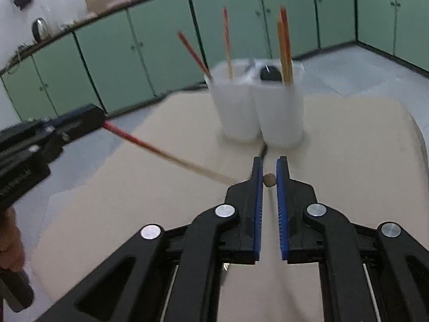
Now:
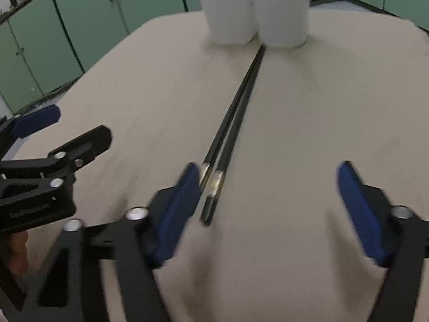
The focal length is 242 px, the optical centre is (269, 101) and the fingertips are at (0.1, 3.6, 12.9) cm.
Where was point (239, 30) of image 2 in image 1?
[246, 131]
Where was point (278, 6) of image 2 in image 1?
[276, 121]
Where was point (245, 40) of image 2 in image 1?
[252, 136]
